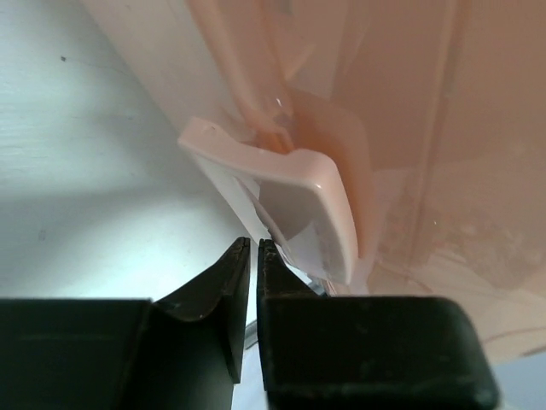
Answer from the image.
**Could you estimate how far the point at 95,92 is from the camera (centimetres)? Answer in JSON.**
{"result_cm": 16.4}

**what is distance of the point at 171,131 to the camera
Use centimetres. Answer in JSON.**
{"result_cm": 20.9}

**I want the one farther from the camera, the point at 99,255 or the point at 213,335. Answer in JSON.**
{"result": "point at 99,255"}

**Tell me how far into the scene the point at 26,127 sits, measured from the camera. Use centimetres. Answer in JSON.**
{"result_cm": 14.9}

**Would you say the point at 150,111 lies more than 40cm from where the camera is? Answer in JSON.**
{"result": false}

**please estimate depth for the point at 14,131
Use centimetres. Answer in JSON.**
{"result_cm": 14.6}

